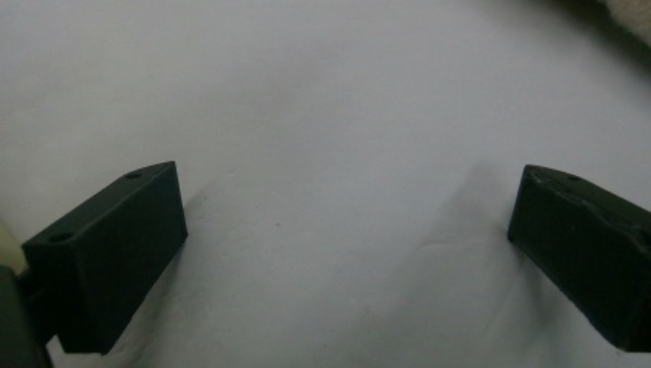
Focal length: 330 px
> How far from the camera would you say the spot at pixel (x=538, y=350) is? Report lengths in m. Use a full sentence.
Measured from the camera, the spot at pixel (x=538, y=350) is 0.086 m away.
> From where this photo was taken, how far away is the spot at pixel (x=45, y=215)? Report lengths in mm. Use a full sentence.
The spot at pixel (x=45, y=215) lies at roughly 97 mm from the camera.
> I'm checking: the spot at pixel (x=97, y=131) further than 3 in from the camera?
Yes
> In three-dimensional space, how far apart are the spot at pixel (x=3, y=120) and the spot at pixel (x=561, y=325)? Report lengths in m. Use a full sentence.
The real-world distance between the spot at pixel (x=3, y=120) and the spot at pixel (x=561, y=325) is approximately 0.181 m.
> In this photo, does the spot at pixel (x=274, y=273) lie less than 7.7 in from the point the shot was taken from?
Yes
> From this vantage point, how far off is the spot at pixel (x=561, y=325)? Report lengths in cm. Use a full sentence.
In this image, the depth of the spot at pixel (x=561, y=325) is roughly 8.8 cm.
